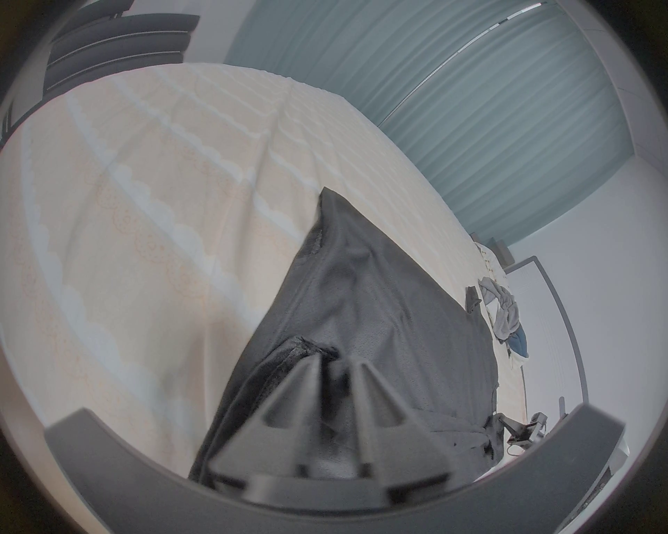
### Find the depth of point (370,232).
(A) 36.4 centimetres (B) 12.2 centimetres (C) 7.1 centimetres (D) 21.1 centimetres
(D) 21.1 centimetres

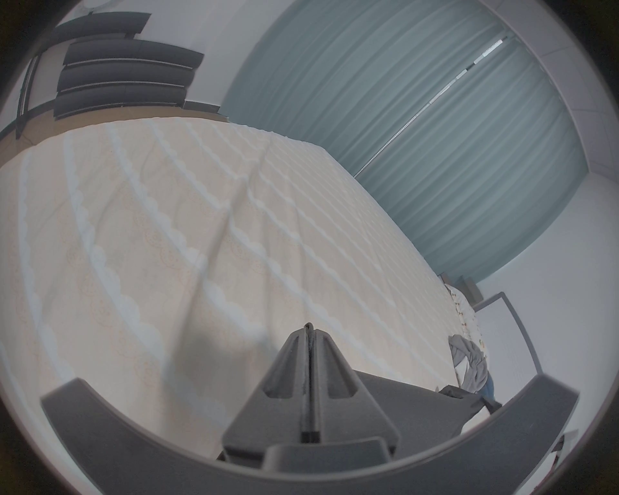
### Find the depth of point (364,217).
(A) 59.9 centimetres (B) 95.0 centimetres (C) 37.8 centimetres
(A) 59.9 centimetres

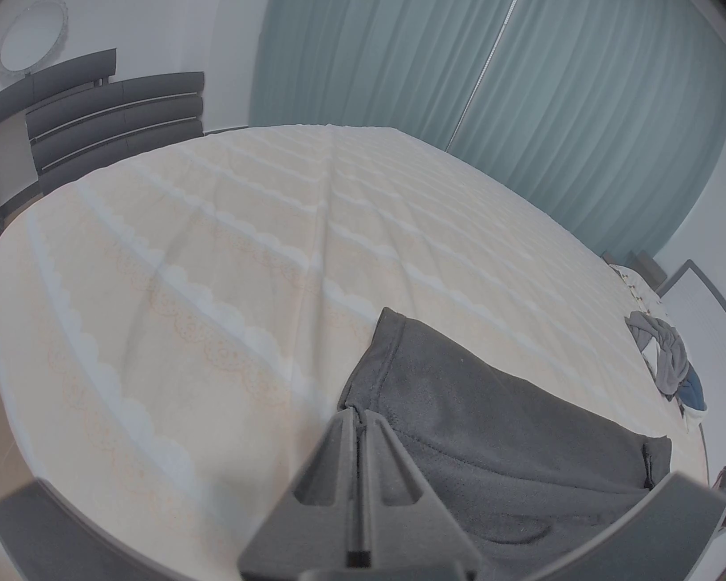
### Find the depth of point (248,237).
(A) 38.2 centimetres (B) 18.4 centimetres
(B) 18.4 centimetres

